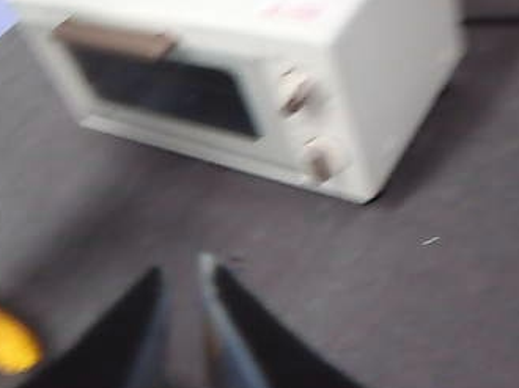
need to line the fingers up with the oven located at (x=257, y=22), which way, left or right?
Right
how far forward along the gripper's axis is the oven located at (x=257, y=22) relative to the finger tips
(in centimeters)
40.8 cm
